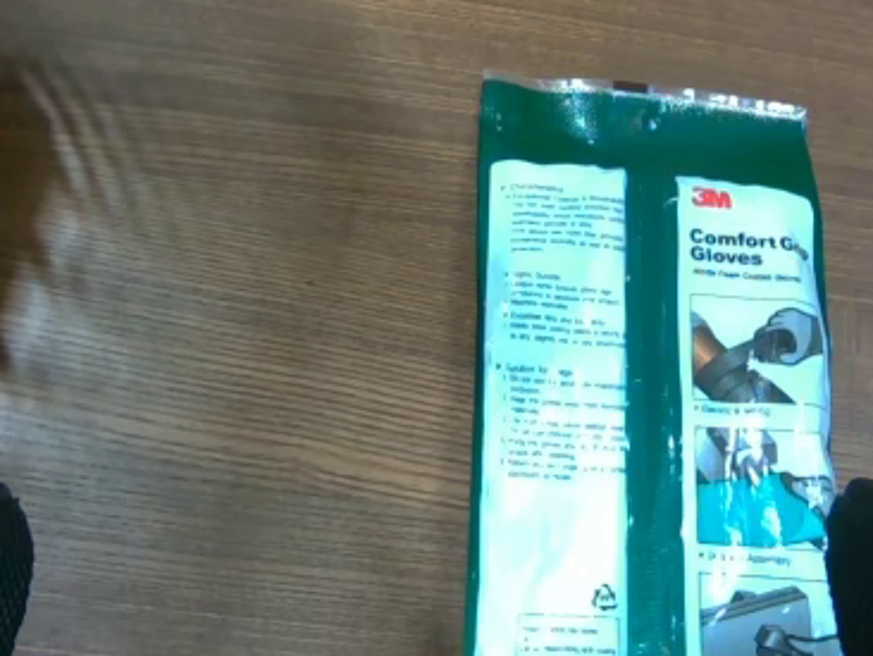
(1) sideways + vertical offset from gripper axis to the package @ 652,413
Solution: 7.5 centimetres right, 9.4 centimetres down
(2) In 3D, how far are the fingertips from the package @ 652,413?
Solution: about 18.7 centimetres
